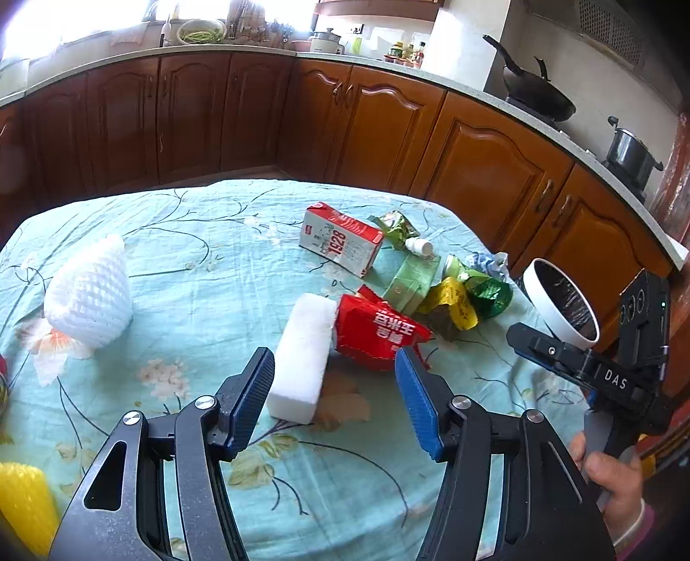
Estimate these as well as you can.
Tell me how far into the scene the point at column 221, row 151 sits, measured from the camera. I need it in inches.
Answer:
45.8 inches
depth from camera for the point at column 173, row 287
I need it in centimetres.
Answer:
20.9 centimetres
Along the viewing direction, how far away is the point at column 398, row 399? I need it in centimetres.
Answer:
18.8 centimetres
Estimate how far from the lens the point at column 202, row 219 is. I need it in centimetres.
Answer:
28.5 centimetres
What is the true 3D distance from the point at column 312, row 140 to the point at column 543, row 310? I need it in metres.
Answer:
1.187 metres
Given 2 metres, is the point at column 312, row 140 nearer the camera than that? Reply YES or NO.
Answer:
YES
